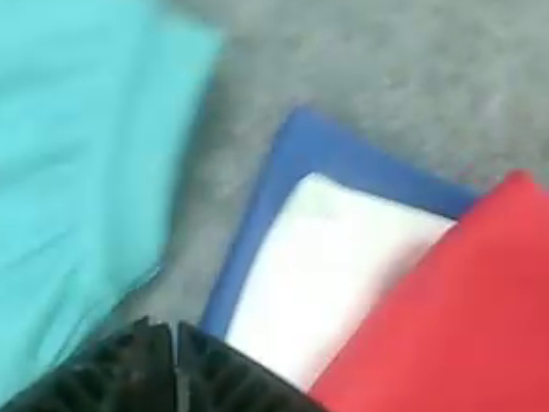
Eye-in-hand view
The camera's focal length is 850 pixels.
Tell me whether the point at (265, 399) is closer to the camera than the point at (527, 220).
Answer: yep
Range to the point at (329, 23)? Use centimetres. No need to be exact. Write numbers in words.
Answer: twenty-two centimetres
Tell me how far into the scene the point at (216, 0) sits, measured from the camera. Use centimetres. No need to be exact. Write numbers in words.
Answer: twenty-one centimetres
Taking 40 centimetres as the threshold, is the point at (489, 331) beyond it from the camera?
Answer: nope
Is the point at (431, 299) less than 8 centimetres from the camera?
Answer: nope
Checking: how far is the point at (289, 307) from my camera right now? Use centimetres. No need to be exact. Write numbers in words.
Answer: twenty centimetres
